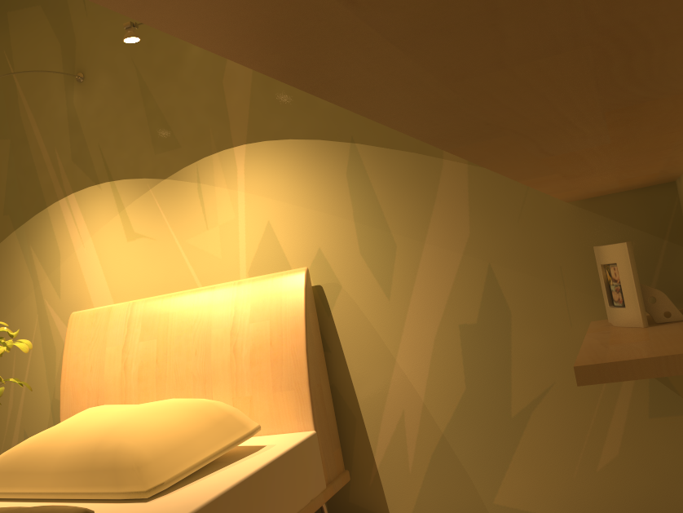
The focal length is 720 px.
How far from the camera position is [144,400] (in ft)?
8.28

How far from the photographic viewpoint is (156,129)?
269 cm

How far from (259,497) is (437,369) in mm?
733

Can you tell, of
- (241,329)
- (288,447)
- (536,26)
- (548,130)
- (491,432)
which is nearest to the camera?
(536,26)

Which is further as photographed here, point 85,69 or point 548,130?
point 85,69

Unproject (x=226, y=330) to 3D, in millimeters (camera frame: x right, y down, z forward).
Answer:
(-391, 251, 2456)

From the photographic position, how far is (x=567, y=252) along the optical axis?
2168 millimetres

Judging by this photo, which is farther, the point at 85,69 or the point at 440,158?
the point at 85,69

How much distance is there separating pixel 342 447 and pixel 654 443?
0.97 m

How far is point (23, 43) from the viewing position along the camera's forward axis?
291cm

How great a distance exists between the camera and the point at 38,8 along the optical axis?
2.88m

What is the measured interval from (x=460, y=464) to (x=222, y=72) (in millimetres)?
1566

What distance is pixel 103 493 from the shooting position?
184 cm

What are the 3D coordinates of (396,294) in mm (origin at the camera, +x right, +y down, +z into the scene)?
(180, 125, 2371)

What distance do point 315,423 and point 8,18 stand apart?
6.83ft

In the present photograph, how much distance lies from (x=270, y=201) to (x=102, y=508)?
1.15 m

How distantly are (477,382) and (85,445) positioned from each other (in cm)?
117

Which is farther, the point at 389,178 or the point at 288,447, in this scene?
the point at 389,178

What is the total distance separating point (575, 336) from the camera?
7.11 ft

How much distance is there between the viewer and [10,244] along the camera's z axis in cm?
297

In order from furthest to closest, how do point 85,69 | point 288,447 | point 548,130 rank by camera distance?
point 85,69
point 288,447
point 548,130

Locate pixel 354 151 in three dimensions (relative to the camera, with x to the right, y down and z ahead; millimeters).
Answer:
(42, -351, 2406)

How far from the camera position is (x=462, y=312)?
90.2 inches
